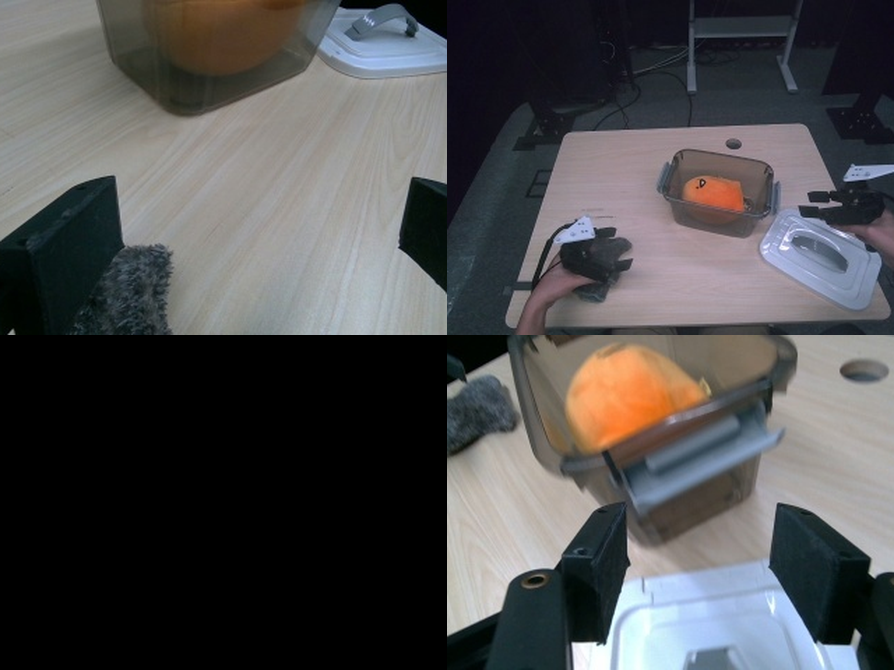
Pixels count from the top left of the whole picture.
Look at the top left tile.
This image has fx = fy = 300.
Of the pair point 416,86 and point 352,17, the one farther out is point 352,17.
Measured from the camera, point 130,233 is 17.7 centimeters away.
From the viewpoint of this photo, point 127,146 is 22.4 centimeters away.
